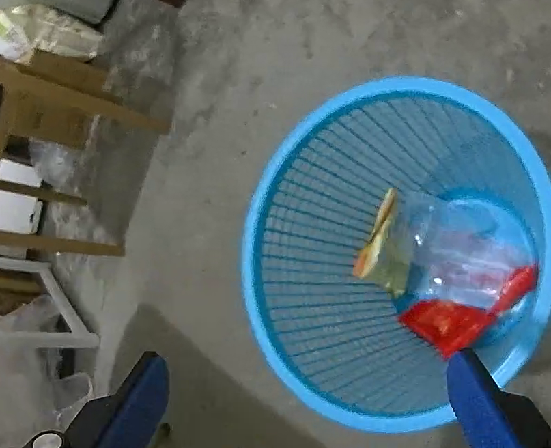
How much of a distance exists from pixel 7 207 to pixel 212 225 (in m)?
1.164

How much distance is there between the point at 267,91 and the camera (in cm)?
74.4

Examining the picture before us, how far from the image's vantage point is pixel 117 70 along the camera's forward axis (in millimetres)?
1304

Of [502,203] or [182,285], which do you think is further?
[182,285]

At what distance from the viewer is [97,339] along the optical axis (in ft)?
3.534

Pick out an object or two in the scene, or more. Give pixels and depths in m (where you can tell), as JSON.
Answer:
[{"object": "yellow-green wrapper", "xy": [385, 246]}, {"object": "red wrapper", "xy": [443, 324], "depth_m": 0.375}]

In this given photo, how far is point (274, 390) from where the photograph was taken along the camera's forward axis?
63.0cm

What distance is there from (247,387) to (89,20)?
4.697ft

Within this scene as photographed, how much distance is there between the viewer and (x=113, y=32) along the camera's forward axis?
1.439 meters

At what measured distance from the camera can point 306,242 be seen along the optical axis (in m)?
0.386

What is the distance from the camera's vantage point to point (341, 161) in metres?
0.384

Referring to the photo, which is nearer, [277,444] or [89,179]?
[277,444]

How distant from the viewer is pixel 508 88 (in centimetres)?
44.2

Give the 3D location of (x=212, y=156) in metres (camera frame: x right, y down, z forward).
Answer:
(-0.128, -0.136, 0.828)

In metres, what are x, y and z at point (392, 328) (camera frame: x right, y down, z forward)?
(0.113, 0.100, 0.384)

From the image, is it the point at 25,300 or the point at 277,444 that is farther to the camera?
the point at 25,300

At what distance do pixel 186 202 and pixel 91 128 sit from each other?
654 mm

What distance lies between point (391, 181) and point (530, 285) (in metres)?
0.175
